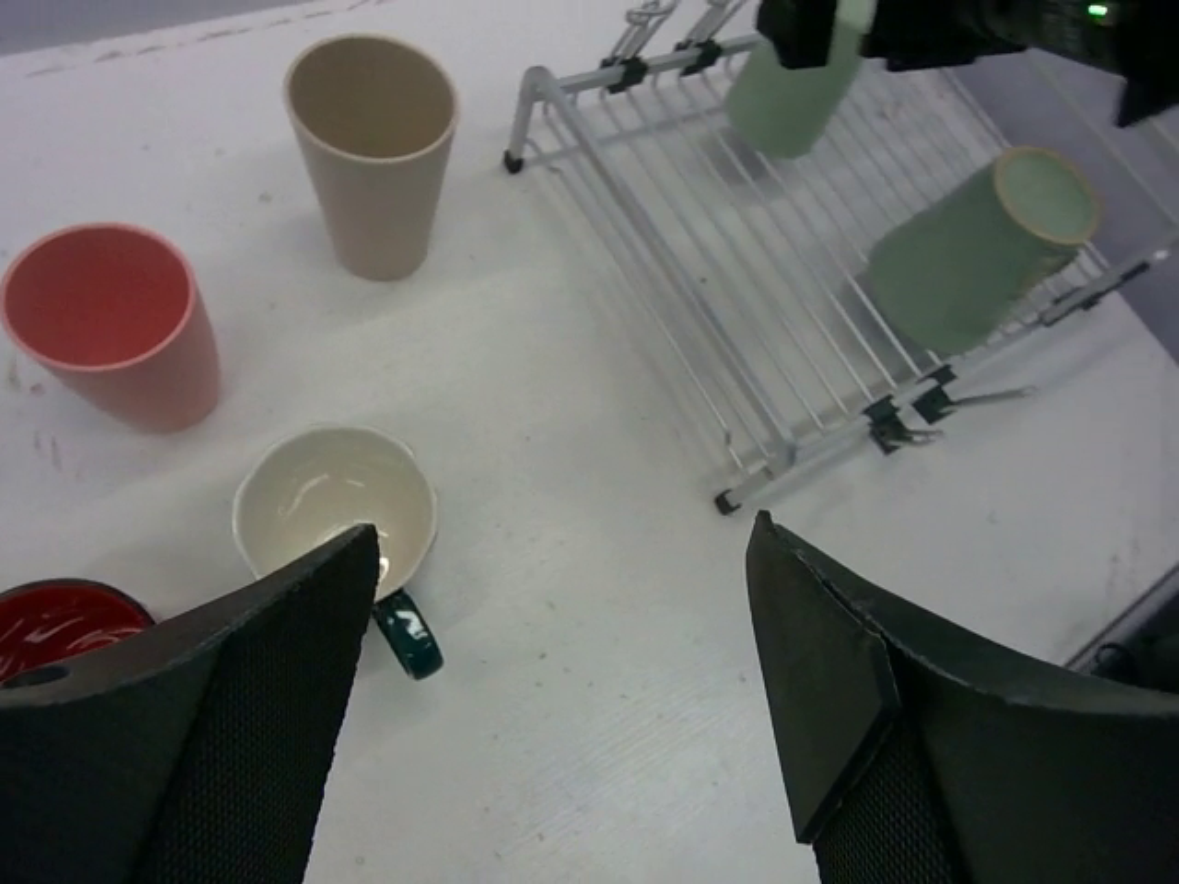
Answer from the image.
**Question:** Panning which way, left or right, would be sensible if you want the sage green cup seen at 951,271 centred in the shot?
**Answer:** right

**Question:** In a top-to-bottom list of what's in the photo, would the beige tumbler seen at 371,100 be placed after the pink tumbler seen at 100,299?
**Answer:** no

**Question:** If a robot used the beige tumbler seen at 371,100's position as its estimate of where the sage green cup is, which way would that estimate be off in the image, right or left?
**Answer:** left

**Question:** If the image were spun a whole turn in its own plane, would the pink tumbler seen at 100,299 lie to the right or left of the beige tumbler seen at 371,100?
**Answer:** left

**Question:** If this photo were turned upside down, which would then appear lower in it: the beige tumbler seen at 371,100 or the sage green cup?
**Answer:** the beige tumbler

